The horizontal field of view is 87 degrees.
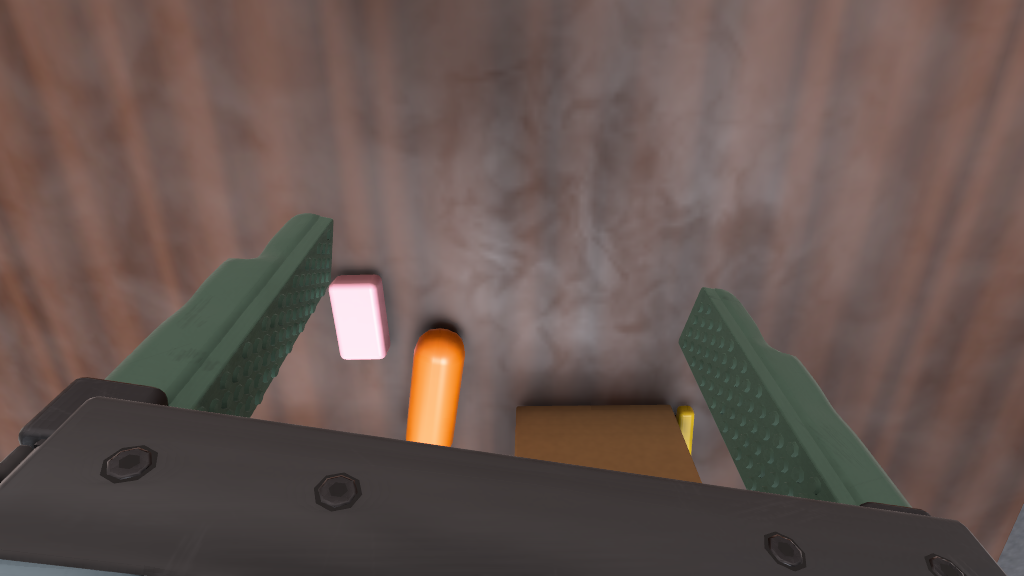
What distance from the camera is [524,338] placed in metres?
0.334

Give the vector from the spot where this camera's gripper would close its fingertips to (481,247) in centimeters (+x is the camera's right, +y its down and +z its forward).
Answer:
(-1.9, -2.2, 15.9)

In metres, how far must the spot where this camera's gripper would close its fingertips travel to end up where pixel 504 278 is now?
0.166

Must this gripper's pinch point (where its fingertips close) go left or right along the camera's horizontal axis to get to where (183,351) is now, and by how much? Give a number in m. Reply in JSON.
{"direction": "left", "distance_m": 0.054}

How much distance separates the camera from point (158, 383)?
0.264 ft

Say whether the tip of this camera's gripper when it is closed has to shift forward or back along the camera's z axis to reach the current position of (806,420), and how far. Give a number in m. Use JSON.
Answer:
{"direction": "back", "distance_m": 0.047}

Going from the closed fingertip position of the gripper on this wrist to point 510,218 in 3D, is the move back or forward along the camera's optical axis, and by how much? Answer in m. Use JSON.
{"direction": "forward", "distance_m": 0.151}

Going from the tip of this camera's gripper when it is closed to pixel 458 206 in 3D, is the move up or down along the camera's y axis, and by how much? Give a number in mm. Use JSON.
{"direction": "up", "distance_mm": 44}

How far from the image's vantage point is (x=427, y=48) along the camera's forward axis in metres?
0.271

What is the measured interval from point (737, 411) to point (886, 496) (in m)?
0.035

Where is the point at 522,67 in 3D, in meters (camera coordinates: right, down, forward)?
(0.005, -0.111, 0.273)

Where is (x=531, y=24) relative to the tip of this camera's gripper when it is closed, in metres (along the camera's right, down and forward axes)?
(0.008, -0.128, 0.112)

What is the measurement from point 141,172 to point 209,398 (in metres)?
0.279

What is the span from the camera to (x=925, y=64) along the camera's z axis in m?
0.267

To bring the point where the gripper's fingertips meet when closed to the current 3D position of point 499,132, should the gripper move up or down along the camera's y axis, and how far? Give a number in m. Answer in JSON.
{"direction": "up", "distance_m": 0.081}

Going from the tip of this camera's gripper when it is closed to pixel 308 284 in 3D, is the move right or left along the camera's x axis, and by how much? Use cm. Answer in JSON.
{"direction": "left", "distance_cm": 4.9}

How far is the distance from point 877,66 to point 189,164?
14.22 inches

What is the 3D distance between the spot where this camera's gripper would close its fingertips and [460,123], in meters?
0.159

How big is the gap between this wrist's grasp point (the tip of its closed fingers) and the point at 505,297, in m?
0.171

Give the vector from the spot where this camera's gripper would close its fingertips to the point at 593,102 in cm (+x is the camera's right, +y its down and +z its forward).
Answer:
(4.0, -9.4, 12.6)
